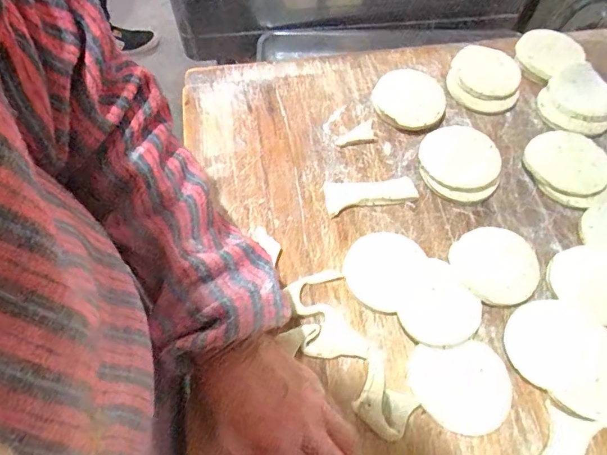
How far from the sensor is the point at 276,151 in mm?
460

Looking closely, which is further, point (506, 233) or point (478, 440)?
point (506, 233)

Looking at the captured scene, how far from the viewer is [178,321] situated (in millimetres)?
287

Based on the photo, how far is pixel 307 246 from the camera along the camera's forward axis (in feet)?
1.337

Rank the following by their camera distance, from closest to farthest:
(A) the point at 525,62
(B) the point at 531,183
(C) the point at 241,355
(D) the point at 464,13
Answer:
1. (C) the point at 241,355
2. (B) the point at 531,183
3. (A) the point at 525,62
4. (D) the point at 464,13

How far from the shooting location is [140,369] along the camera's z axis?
0.218 metres

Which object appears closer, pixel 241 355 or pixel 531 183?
pixel 241 355

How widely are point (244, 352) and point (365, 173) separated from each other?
0.768 ft

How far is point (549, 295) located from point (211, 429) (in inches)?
12.19

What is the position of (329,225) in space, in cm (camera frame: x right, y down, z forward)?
(2.6, -0.2, 41.8)

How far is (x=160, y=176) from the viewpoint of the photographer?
0.288 metres

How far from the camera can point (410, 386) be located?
0.348 metres

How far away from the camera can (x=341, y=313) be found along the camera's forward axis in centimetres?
37.7

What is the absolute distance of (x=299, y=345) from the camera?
0.358m

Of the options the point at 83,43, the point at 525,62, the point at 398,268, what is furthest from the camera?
the point at 525,62

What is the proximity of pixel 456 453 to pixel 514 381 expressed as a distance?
77 millimetres

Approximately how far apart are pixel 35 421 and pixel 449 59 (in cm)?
53.3

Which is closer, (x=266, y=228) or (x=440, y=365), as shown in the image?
(x=440, y=365)

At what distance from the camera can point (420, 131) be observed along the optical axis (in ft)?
1.527

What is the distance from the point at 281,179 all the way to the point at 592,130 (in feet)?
1.132

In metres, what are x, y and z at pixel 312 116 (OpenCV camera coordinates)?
(0.010, -0.127, 0.487)

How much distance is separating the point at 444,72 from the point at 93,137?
0.407 metres

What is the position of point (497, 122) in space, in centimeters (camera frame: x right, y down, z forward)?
(21.9, -11.9, 47.8)
